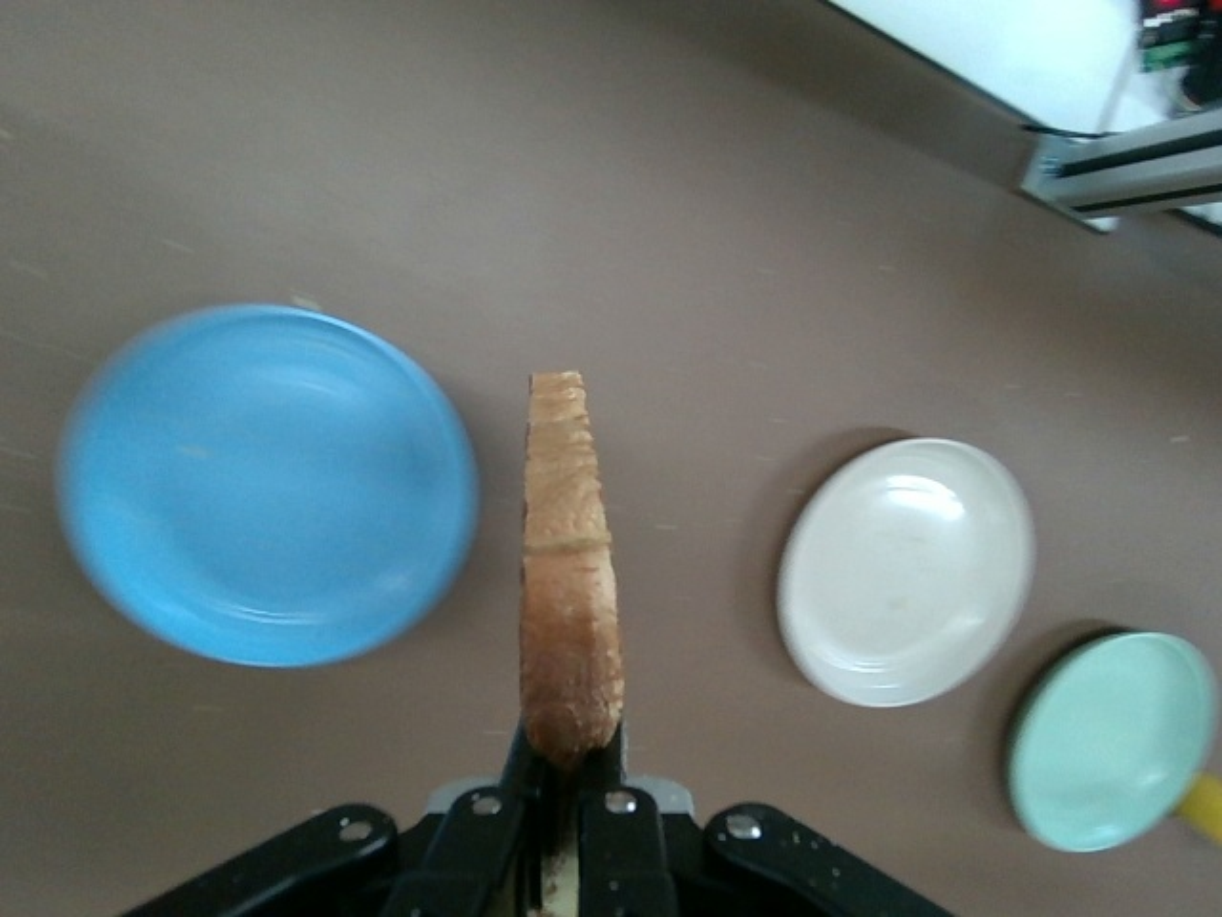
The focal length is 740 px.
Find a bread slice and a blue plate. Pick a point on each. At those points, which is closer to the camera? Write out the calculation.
Bread slice: pixel (569, 621), depth ≈ 12.1 cm
Blue plate: pixel (270, 488), depth ≈ 41.1 cm
Compare the depths: 12.1 < 41.1
Closer: bread slice
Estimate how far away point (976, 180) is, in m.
0.50
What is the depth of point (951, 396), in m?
0.53
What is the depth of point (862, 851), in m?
0.59
